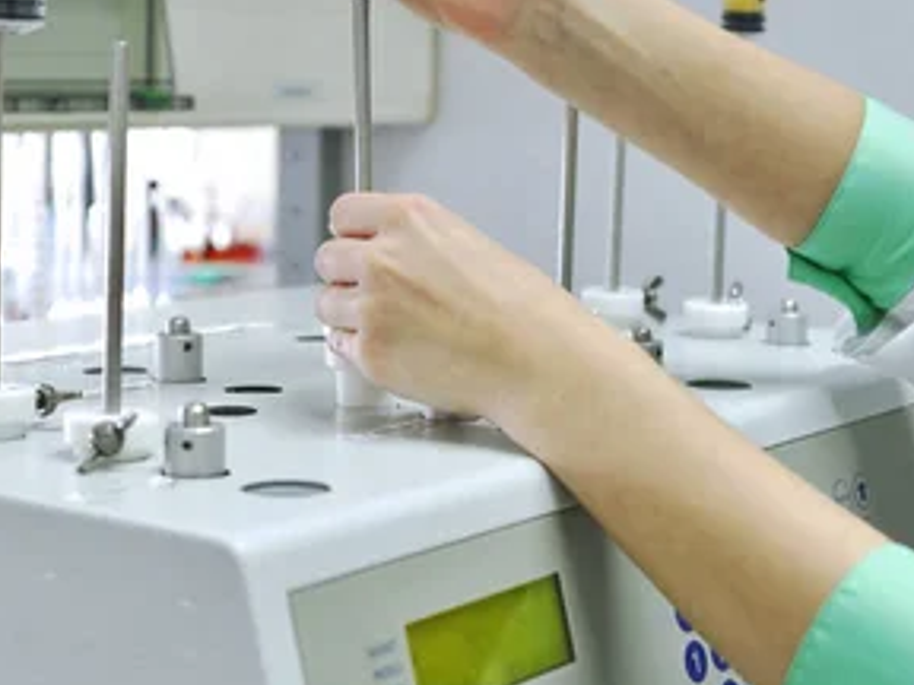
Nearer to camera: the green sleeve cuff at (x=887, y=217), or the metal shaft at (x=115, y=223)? The metal shaft, it seems.
